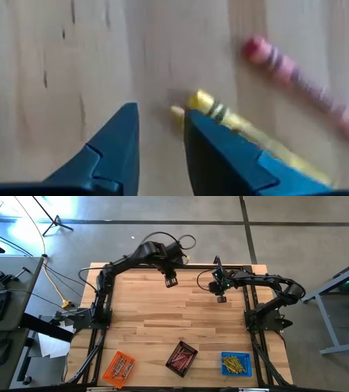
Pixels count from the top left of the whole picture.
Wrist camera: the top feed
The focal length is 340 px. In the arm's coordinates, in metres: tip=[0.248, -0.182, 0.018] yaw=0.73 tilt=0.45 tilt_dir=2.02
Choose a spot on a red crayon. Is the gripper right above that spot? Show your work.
Red crayon: pixel (319, 98)
Where the gripper would land: (153, 114)
Offset right in the picture ≈ 0.075 m
Offset up in the picture ≈ 0.007 m
Picture right, in the arm's axes = (cos(yaw), sin(yaw)) = (cos(0.73), sin(0.73)) = (0.745, 0.667)
Picture up, in the arm's axes = (-sin(yaw), cos(yaw)) = (-0.667, 0.745)
Move = offset right × picture right + offset up × picture up = 0.075 × (0.745, 0.667) + 0.007 × (-0.667, 0.745) = (0.051, 0.055) m
Target = tip + move = (0.248, -0.182) + (0.051, 0.055) = (0.299, -0.127) m
Length of the move = √(0.051² + 0.055²) = 0.075 m
Lined up (within 0.02 m)? 0.075 ≥ 0.02, so no
